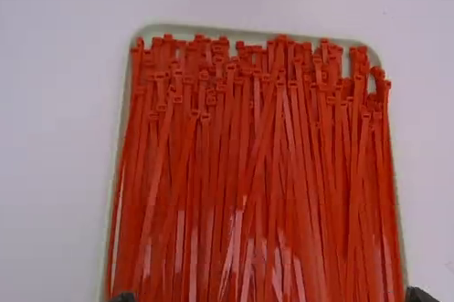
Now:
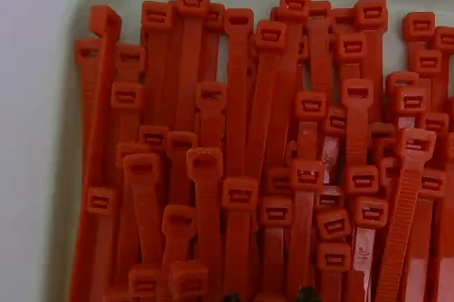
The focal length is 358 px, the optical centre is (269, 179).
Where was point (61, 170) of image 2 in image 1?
[125, 84]
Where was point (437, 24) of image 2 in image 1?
[245, 44]
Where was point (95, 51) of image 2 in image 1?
[137, 50]
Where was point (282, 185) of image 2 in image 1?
[196, 84]
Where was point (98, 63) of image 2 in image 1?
[138, 53]
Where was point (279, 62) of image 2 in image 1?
[194, 53]
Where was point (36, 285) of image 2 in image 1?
[115, 119]
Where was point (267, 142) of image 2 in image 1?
[191, 74]
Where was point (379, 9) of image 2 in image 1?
[226, 39]
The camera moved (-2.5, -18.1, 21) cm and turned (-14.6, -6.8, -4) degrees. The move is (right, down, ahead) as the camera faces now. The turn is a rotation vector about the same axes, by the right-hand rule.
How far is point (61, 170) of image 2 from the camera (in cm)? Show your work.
Same point in image 1: (125, 84)
Lens distortion: small
Corrected for the turn = (125, 84) rotated by (14.6, 6.8, 4) degrees = (170, -26)
Disparity in y = -26 − 170 = -196 px
Pixels from centre = -26 − 179 = -205 px
Depth = (focal length × move down − pixels from centre × move ahead) ÷ disparity = (358 × (-18.1) − (-205) × 21) ÷ (-196) = (-6479.8 − (-4305)) ÷ (-196) = -2174.8 ÷ (-196) = 11.1 cm
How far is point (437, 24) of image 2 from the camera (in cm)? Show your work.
Same point in image 1: (245, 44)
Lens distortion: small
Corrected for the turn = (245, 44) rotated by (14.6, 6.8, 4) degrees = (302, -74)
Disparity in x = 302 − 437 = -135 px
Pixels from centre = 302 − 269 = 33 px
Depth = (focal length × move right − pixels from centre × move ahead) ÷ disparity = (358 × (-2.5) − 33 × 21) ÷ (-135) = (-895 − 693) ÷ (-135) = -1588 ÷ (-135) = 11.8 cm
